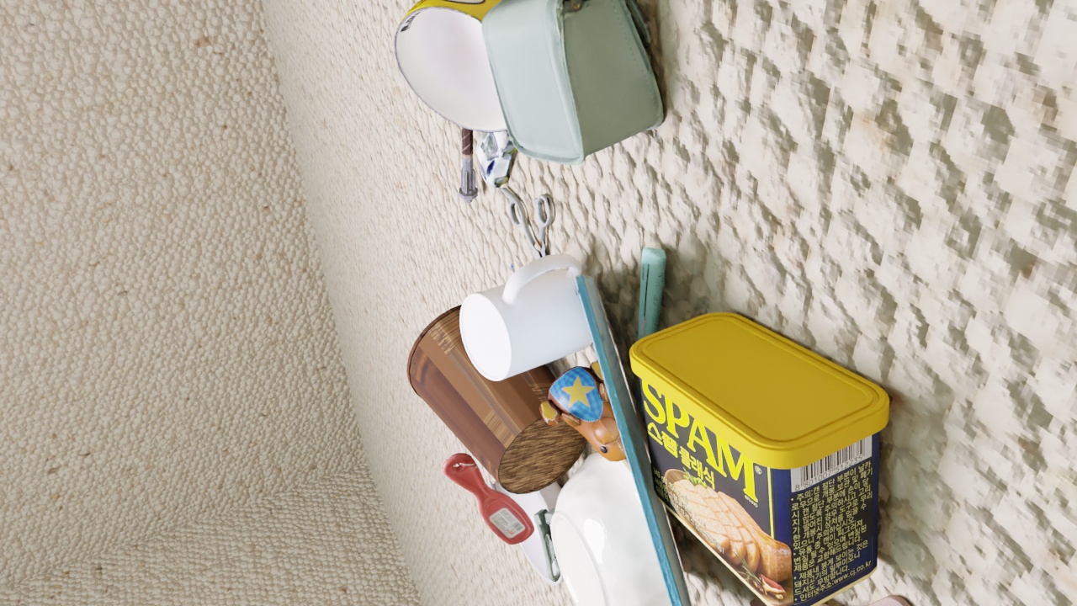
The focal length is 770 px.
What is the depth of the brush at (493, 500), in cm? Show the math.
Edges: (447, 459), (527, 539)
Real size parallel to the image plane ≈ 11.8 cm
Size in the image = √((527 − 447)² + (539 − 459)²) = 113 px
Depth = focal length × real size ÷ size in the image = 770 × 11.8 ÷ 113 = 80.4 cm
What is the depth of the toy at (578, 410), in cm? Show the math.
Edges: (580, 366), (609, 461)
Real size parallel to the image plane ≈ 8.6 cm
Size in the image = √((609 − 580)² + (461 − 366)²) = 99 px
Depth = focal length × real size ÷ size in the image = 770 × 8.6 ÷ 99 = 66.9 cm
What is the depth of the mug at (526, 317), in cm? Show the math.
Edges: (461, 341), (579, 296)
Real size parallel to the image plane ≈ 10.4 cm
Size in the image = √((579 − 461)² + (341 − 296)²) = 126 px
Depth = focal length × real size ÷ size in the image = 770 × 10.4 ÷ 126 = 63.6 cm
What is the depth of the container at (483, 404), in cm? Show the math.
Edges: (430, 323), (566, 473)
Real size parallel to the image plane ≈ 20.4 cm
Size in the image = √((566 − 430)² + (473 − 323)²) = 202 px
Depth = focal length × real size ÷ size in the image = 770 × 20.4 ÷ 202 = 77.8 cm
